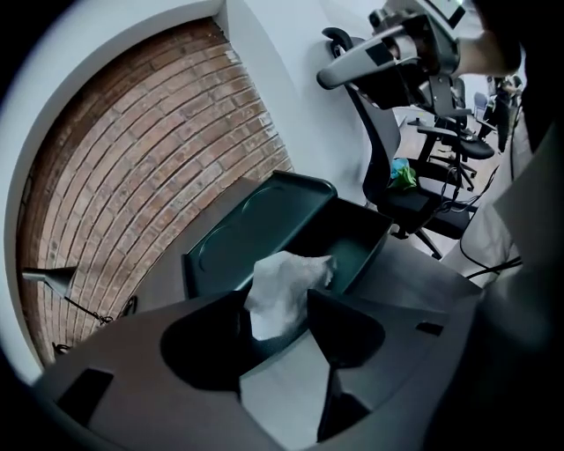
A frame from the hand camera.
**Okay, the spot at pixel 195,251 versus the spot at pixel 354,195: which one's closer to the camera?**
The spot at pixel 195,251 is closer to the camera.

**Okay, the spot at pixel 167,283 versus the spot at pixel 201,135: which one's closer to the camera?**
The spot at pixel 167,283 is closer to the camera.

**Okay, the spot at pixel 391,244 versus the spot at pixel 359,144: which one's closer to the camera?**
The spot at pixel 391,244 is closer to the camera.

